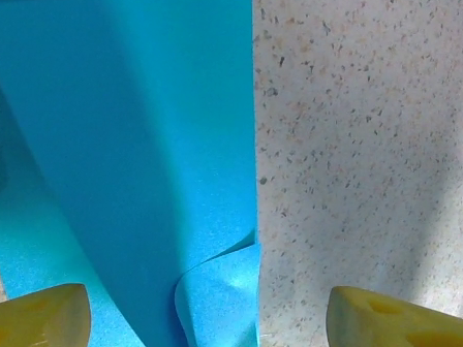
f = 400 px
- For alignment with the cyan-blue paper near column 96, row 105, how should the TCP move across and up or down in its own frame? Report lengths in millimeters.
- left 31 mm, up 35 mm
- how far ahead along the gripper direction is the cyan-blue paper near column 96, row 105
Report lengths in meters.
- about 0.04 m
